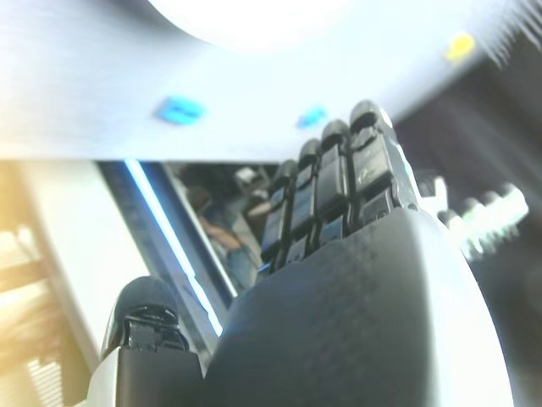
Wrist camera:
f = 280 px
<question>In the actual world, the point at [58, 25] is how far from the point at [71, 182] (cm)? No need to be exact.</question>
<answer>42cm</answer>
<question>Quick one: how much further out is the point at [71, 182] than the point at [58, 25] (cm)? No need to be exact.</question>
<answer>33cm</answer>
<question>What's the camera-distance offset of the point at [475, 142] beyond the point at [22, 214] (cm)? No need to be exact.</question>
<answer>33cm</answer>
<question>What's the distance to the point at [74, 240] from the camera position (cm)? No need to be exact.</question>
<answer>47cm</answer>
